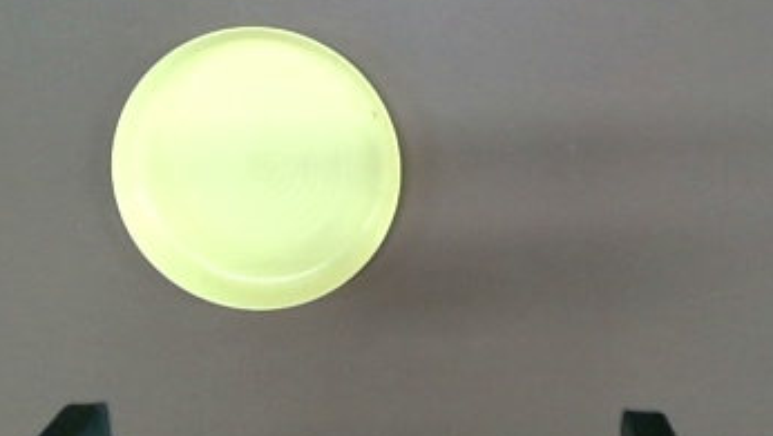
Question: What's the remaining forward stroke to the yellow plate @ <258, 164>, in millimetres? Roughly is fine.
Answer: 404

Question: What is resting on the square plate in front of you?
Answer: The plate is round, not square, and there is nothing resting on it.

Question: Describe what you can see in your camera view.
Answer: A round, pale yellow-green plate lies on a plain grey-brown surface, with two dark gripper tips showing at the bottom edge of the view.

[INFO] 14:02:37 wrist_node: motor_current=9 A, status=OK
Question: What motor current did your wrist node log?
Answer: 9 A

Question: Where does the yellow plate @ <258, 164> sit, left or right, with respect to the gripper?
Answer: left

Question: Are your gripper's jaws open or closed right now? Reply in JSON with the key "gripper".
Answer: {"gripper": "open"}

